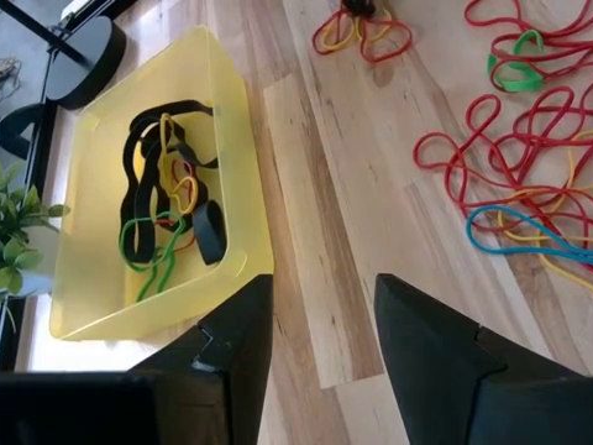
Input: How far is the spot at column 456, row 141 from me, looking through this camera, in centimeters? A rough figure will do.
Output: Approx. 27 centimeters
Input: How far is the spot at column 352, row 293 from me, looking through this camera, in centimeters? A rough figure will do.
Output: Approx. 27 centimeters
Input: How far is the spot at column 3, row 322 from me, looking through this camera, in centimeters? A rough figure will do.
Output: Approx. 45 centimeters
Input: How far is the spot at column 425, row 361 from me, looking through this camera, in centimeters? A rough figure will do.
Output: Approx. 8 centimeters
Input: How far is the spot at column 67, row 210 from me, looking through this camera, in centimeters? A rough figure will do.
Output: Approx. 38 centimeters
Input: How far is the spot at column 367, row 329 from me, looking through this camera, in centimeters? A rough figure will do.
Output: Approx. 25 centimeters
